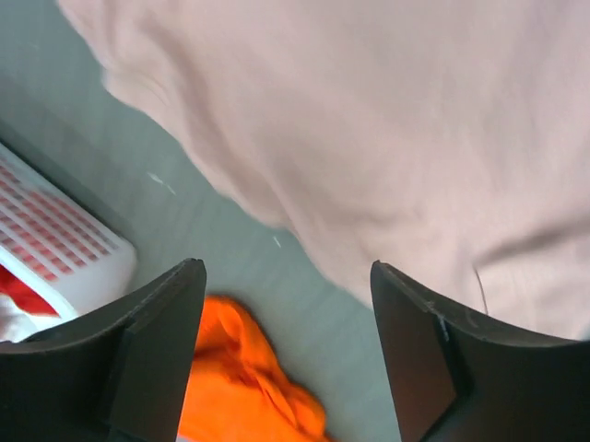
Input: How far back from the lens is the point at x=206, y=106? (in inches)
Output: Somewhere near 10 in.
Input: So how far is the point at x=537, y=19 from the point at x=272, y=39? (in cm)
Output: I'd say 14 cm.
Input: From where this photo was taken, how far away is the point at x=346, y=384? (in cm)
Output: Approximately 33 cm.
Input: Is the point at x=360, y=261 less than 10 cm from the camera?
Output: No
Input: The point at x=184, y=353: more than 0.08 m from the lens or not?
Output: Yes
